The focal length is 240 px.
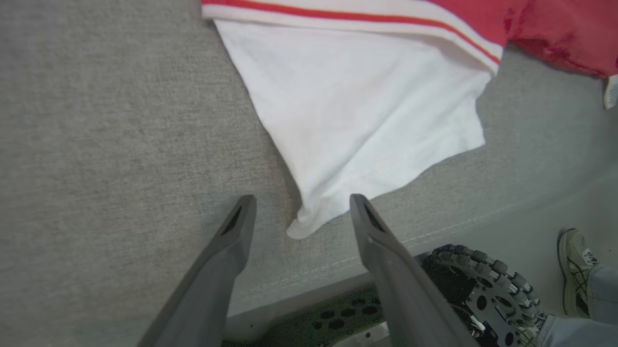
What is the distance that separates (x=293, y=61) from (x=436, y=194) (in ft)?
0.415

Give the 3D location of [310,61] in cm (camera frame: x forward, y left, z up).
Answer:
(11.5, -0.1, 6.1)

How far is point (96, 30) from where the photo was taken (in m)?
0.091

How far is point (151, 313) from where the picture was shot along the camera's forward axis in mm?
107

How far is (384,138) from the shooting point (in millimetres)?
135

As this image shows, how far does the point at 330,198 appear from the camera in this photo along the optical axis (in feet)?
0.418

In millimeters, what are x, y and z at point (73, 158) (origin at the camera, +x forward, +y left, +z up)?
(90, 93, 11)

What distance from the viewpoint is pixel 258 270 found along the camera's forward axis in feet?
0.408

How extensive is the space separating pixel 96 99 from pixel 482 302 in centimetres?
53.4

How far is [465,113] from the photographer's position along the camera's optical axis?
0.156 m

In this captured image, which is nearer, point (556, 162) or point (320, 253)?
point (320, 253)

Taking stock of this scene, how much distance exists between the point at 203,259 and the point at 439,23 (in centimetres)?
15.7

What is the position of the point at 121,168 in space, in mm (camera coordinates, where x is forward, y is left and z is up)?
(97, 78, 7)

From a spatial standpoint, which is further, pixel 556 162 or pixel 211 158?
pixel 556 162

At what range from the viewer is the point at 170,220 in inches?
4.13

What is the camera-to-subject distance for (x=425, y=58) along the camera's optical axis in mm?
131

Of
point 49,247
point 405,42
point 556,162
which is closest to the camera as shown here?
point 49,247

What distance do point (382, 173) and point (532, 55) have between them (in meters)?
0.200

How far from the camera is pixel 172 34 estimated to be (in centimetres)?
10.1

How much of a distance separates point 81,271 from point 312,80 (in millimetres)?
133

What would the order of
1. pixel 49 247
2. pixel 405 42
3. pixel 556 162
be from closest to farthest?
pixel 49 247
pixel 405 42
pixel 556 162

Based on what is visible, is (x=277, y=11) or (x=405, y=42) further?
(x=405, y=42)

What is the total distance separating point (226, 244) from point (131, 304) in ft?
0.220
